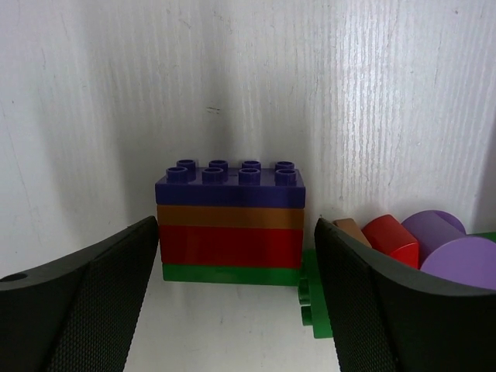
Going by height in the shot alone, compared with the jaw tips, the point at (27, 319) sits lower.
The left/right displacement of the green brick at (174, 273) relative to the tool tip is 0.027 m left.
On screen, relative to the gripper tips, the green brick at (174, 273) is lower.
